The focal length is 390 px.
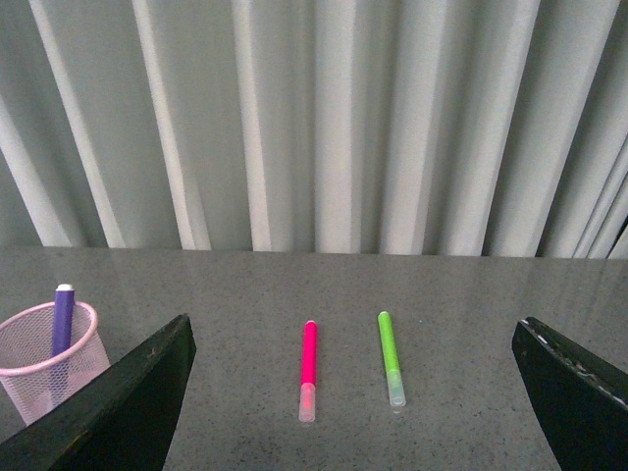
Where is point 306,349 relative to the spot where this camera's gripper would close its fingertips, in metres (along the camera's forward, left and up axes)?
(0.345, 0.017, -0.103)

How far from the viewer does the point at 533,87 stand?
533 millimetres

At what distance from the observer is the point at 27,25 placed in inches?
21.47

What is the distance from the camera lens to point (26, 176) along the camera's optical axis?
600 mm

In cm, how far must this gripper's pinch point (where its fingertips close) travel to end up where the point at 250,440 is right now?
31.6

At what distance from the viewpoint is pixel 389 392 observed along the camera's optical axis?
398mm

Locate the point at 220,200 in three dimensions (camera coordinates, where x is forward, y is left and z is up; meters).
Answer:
(0.658, 0.159, 0.067)

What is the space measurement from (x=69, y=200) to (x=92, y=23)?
29.9 centimetres

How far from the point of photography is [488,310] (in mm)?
525

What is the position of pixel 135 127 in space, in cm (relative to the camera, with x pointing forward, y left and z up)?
(59.9, 27.5, 17.5)

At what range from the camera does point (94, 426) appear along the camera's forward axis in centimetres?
6.3

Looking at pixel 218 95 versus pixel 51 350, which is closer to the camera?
pixel 51 350

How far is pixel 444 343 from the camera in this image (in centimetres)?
46.8

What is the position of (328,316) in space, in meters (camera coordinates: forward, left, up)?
(0.515, -0.018, -0.100)

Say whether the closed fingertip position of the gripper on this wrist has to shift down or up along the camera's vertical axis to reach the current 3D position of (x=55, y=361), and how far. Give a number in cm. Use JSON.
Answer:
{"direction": "down", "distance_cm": 7.4}

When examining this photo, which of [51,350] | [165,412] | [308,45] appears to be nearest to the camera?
[165,412]

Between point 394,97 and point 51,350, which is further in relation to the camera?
point 394,97

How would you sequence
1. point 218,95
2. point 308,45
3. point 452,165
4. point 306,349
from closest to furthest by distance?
point 306,349 < point 308,45 < point 218,95 < point 452,165

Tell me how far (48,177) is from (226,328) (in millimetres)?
396

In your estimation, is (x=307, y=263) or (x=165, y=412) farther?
(x=307, y=263)

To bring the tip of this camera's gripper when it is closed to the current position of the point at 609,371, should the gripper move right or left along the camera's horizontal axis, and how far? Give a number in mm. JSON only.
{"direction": "right", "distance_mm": 50}

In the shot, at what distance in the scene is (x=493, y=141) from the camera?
545 mm

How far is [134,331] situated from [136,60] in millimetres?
382

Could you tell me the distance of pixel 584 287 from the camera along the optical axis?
0.571 m

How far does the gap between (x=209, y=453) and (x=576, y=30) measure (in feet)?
2.056

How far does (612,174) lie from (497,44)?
26.1 cm
